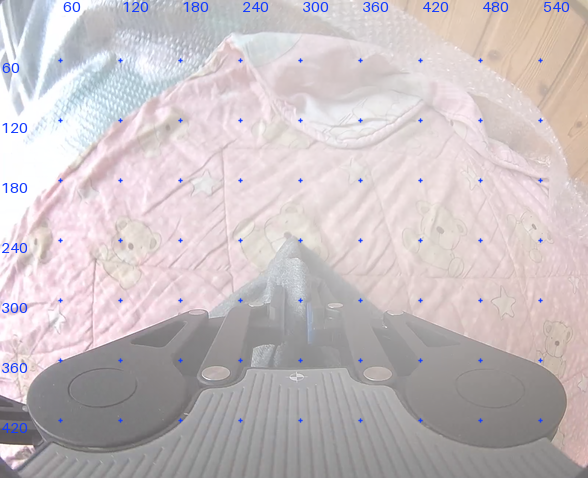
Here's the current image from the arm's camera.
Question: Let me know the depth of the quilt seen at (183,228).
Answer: 0.221 m.

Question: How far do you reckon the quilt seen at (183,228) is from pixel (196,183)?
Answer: 0.048 m.

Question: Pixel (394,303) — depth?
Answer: 0.196 m.

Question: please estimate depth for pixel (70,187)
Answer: 0.236 m.

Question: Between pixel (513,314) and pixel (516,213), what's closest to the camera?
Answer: Pixel (513,314).

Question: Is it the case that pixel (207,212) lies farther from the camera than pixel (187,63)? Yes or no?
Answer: No.

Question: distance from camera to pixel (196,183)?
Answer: 0.241 m.

